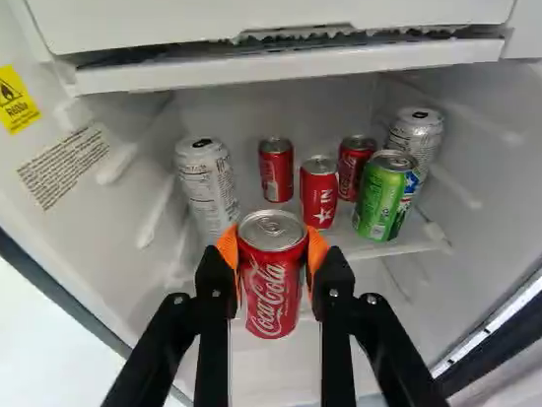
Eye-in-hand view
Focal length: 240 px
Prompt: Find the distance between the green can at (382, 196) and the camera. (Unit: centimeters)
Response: approximately 28.5 cm

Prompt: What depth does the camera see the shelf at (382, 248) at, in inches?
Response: approximately 13.1 in

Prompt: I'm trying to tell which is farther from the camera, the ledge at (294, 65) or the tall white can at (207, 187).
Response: the tall white can

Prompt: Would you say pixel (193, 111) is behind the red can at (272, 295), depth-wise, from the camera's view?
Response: yes

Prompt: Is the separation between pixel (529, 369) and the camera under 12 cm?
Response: no

